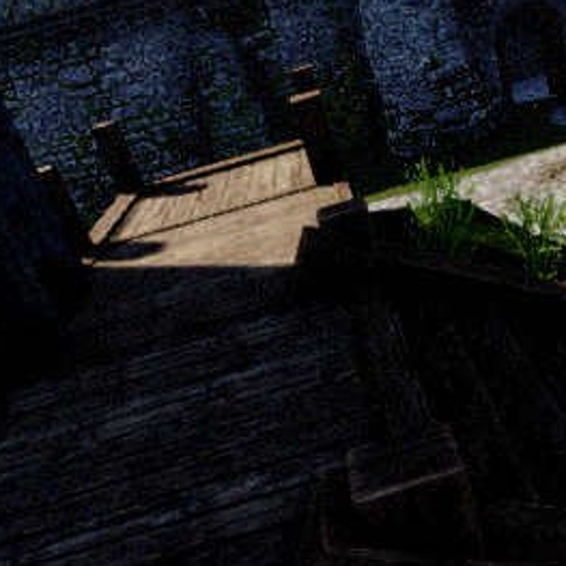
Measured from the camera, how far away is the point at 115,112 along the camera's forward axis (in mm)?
28803

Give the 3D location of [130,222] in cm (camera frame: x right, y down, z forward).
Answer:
(-192, -79, 960)

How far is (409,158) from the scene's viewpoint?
25.1 m

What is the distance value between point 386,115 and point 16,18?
13.7 m

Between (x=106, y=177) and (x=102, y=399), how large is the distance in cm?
2620

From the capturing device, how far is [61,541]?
347cm

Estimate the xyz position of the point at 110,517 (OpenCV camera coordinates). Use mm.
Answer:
(-801, 1138, 3503)

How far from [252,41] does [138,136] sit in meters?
5.93

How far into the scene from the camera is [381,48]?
24079mm

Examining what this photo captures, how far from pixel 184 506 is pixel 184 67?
26.6 metres

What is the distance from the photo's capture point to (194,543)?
10.2 ft

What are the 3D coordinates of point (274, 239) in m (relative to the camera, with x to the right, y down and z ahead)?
(-0.04, -0.41, 6.65)

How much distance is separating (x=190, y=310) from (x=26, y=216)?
167cm

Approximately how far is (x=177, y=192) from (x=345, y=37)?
1931cm

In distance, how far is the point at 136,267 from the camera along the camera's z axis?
23.5 feet

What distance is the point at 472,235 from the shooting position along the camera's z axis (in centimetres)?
711

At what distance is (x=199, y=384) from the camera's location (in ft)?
14.7

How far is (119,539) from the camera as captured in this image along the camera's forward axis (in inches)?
132
